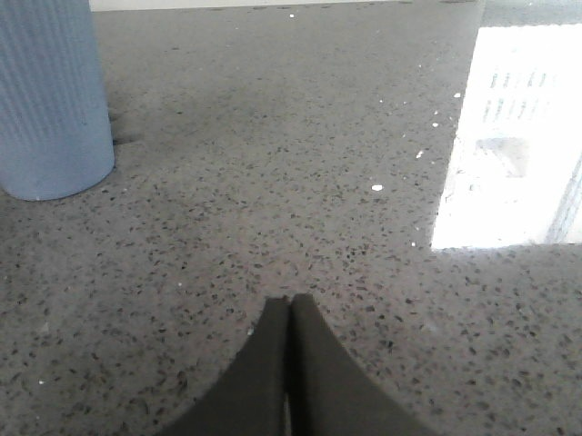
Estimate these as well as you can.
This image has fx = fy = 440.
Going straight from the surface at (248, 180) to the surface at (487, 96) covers 18.5 cm.
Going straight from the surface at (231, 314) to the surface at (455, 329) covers 8.0 cm.
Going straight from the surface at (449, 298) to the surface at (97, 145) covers 17.9 cm.
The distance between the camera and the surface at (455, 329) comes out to 15.6 cm.
